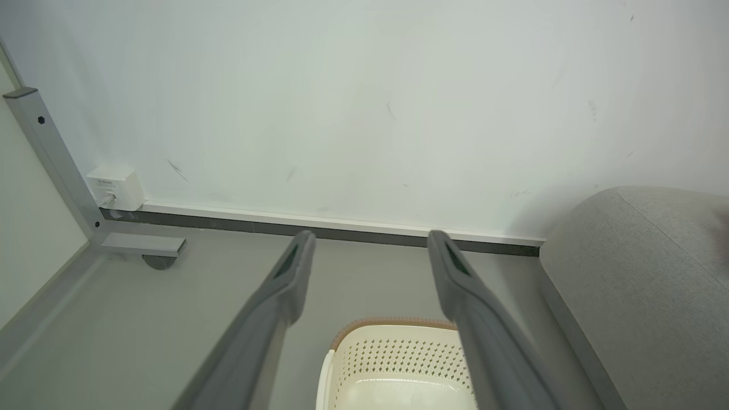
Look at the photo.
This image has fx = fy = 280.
Prompt: What's the distance from my viewpoint to the point at (132, 369)?
Response: Roughly 478 mm

Prompt: Which is closer: the point at (647, 346), the point at (545, 84)?
Response: The point at (647, 346)

Prompt: Which one is closer up, the point at (555, 154) or the point at (519, 351)?
Response: The point at (519, 351)

Prompt: How far into the scene is the point at (399, 388), counting from the camera?
Response: Roughly 505 mm

Prompt: How much distance separates the camera from the point at (295, 66)?
Response: Roughly 525 mm

Prompt: How far apart are the point at (555, 154) and the point at (399, 388) in real space, point to point?
Response: Roughly 617 mm

